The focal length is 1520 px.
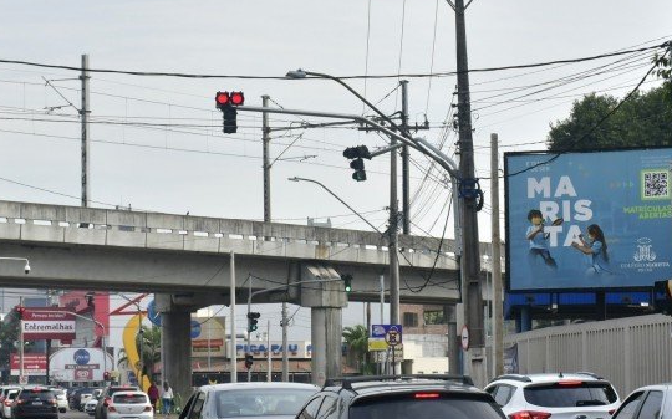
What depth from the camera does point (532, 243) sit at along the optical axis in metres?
44.5

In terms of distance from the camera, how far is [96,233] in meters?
56.4

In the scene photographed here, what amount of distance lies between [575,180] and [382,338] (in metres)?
11.8

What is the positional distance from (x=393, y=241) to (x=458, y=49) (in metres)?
15.9

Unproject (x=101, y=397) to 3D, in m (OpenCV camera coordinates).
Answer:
(-9.47, 7.59, 61.61)

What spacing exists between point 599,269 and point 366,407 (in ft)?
108

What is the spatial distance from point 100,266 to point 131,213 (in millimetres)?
2442

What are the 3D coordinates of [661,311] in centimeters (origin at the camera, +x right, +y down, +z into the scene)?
(638, 200, 2984)

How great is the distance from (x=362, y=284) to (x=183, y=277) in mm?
10569

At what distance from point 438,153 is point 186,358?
49.7 meters

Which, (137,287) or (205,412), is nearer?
(205,412)

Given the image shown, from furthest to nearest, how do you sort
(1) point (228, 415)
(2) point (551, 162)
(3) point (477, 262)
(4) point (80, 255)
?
1. (4) point (80, 255)
2. (2) point (551, 162)
3. (3) point (477, 262)
4. (1) point (228, 415)

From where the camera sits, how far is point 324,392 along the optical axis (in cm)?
1311

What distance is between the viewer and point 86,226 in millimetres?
56146

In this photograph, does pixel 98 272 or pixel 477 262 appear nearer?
pixel 477 262

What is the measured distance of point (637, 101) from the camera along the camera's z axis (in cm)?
7501

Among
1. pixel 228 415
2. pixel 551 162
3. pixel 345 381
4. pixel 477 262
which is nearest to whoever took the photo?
pixel 345 381

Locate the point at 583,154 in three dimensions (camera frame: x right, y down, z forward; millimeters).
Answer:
(7100, -1574, 43736)

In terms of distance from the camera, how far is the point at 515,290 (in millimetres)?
44526

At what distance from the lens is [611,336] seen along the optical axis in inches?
1483

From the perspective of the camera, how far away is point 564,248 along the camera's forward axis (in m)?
44.1

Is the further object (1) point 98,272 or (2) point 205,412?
(1) point 98,272

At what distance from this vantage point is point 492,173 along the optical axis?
35.4 metres
